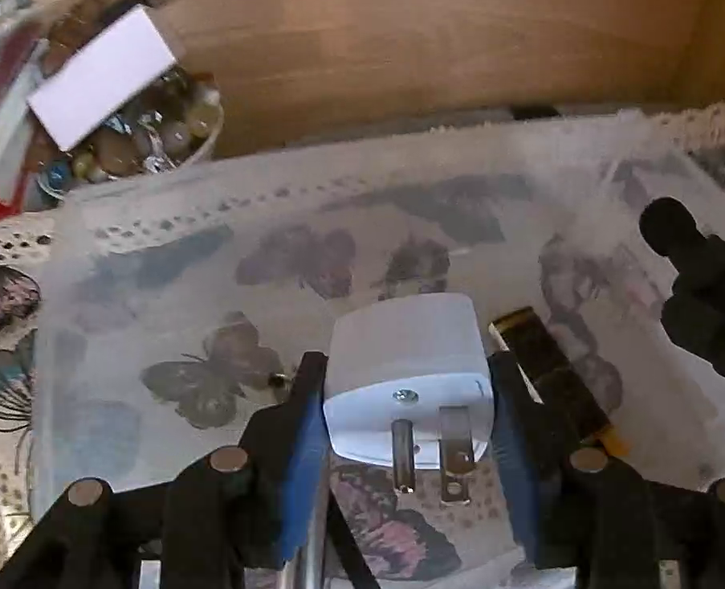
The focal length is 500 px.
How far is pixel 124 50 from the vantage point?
180mm

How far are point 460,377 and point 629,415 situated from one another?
0.131 meters

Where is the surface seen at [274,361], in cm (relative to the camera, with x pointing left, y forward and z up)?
(3.5, 19.6, -2.7)

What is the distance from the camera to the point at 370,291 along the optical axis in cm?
22.0

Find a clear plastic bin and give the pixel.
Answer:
(266, 236)

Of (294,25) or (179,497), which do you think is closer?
(179,497)

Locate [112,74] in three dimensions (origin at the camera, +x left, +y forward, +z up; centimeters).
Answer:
(11.5, 18.5, 9.4)

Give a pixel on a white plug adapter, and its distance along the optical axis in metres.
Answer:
(407, 378), 0.096 metres

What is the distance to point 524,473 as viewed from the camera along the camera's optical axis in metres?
0.075

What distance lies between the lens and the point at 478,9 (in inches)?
11.03

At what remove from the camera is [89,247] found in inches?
7.96

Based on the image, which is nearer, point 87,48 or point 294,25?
point 87,48

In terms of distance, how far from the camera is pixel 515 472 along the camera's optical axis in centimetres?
8.1

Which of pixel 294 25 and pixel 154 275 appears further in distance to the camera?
pixel 294 25

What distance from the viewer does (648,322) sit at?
211mm

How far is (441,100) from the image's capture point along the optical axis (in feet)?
1.087

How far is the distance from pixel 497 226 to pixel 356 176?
0.261ft

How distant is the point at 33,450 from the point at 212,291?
0.356ft

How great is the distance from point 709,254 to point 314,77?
0.826 feet
